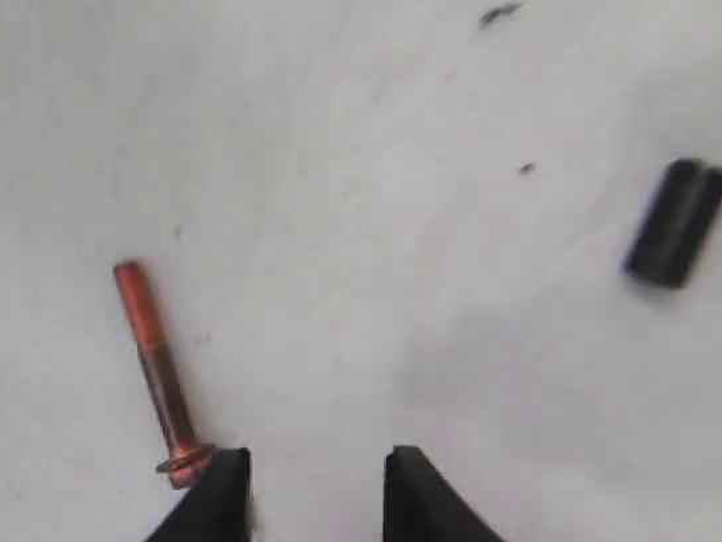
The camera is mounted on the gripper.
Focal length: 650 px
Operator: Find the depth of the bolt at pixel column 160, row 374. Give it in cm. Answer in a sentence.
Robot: The distance between the lens and the bolt at pixel column 160, row 374 is 20.9 centimeters.
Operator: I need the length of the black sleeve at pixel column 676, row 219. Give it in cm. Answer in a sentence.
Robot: Measured end to end, the black sleeve at pixel column 676, row 219 is approximately 3.6 centimeters.
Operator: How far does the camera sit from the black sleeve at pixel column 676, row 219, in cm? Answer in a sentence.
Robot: The black sleeve at pixel column 676, row 219 sits 17.9 centimeters from the camera.
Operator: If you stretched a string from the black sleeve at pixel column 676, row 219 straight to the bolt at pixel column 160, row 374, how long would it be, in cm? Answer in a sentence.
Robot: Measured in 3D, the distance from the black sleeve at pixel column 676, row 219 to the bolt at pixel column 160, row 374 is 15.7 centimeters.
